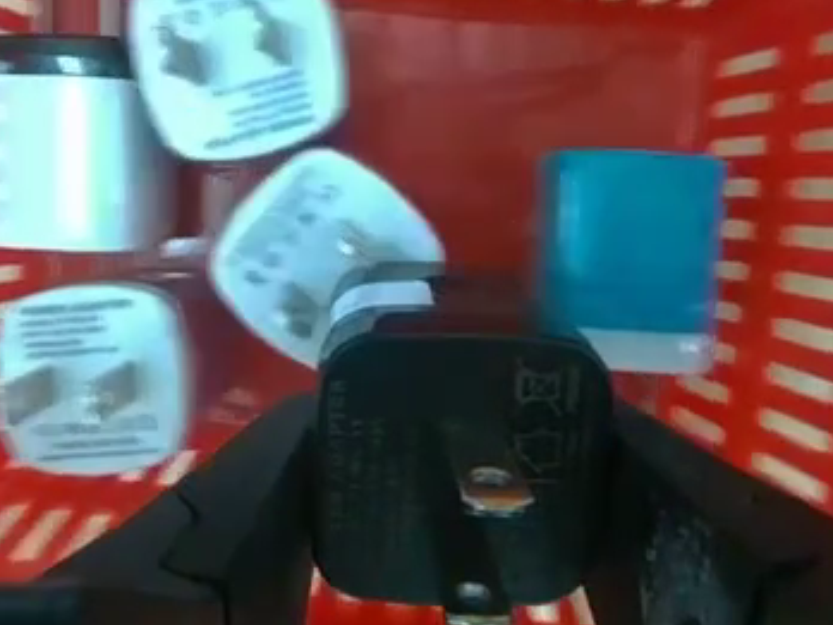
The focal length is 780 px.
Q: In this photo, which edge of the light blue block near (633, 199) faces toward the white adapter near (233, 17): right or left? Return JSON.
A: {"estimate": "left"}
Q: Suppose the image is mirrored top-to-bottom; is the light blue block near (633, 199) then positioned higher in it than the white adapter? Return JSON.
A: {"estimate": "yes"}
Q: Would choosing the light blue block near (633, 199) be an error if the request was for whichever of the light blue block near (633, 199) and the white adapter is further left in the image? Return JSON.
A: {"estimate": "yes"}
